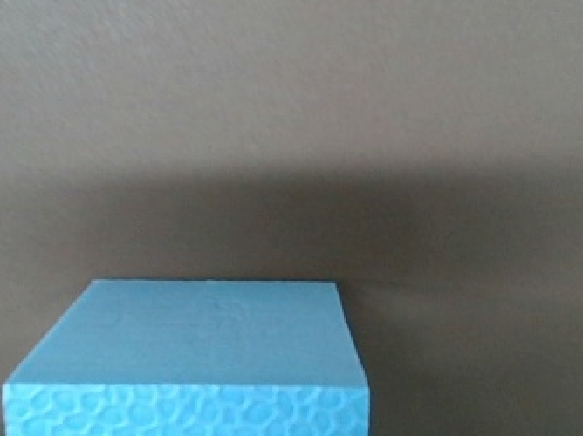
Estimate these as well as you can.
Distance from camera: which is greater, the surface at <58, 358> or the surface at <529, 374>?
The surface at <529, 374>.
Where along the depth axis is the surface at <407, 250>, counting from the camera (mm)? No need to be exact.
About 165 mm.
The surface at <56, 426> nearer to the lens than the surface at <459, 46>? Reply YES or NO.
YES.
